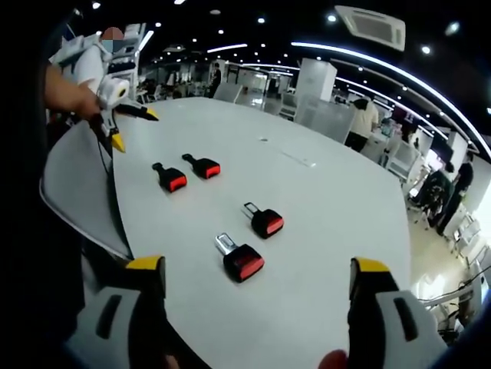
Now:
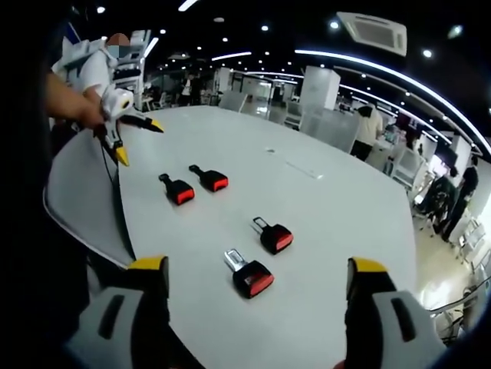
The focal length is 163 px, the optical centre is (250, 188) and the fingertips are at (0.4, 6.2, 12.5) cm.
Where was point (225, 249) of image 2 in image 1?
[216, 233]
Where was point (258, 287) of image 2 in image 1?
[249, 271]
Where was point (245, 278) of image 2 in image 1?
[234, 261]
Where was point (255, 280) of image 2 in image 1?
[245, 263]
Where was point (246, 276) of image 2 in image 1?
[236, 259]
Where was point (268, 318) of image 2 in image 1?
[258, 302]
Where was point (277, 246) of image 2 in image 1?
[268, 230]
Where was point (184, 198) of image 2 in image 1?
[176, 185]
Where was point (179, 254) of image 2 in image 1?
[171, 240]
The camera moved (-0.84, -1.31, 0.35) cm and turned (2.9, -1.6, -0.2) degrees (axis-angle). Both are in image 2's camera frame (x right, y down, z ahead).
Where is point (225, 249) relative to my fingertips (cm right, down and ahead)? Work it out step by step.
Match in image 1: (216, 233)
Lens distortion: small
Corrected for the turn = (216, 233) rotated by (-2.9, 1.6, 0.2) degrees = (220, 242)
Parallax in y = 242 - 249 = -7 px, too small to triangulate
Estimated depth: about 27.0 cm
Right of the camera: about -4.5 cm
Down from the camera: about 10.8 cm
From the fingertips = (right, down, depth) - fingertips = (-4.5, 10.8, 27.0) - (0.4, 6.2, 12.5) = (-4.9, 4.6, 14.5) cm
Would closing now pinch that exact spot? no
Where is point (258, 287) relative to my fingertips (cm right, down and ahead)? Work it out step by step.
Match in image 1: (249, 271)
Lens distortion: too large to triangulate
Estimated depth: about 20.0 cm
Right of the camera: about 1.1 cm
Down from the camera: about 14.2 cm
From the fingertips = (right, down, depth) - fingertips = (1.1, 14.2, 20.0) - (0.4, 6.2, 12.5) = (0.7, 8.0, 7.5) cm
Would closing now pinch that exact spot? no
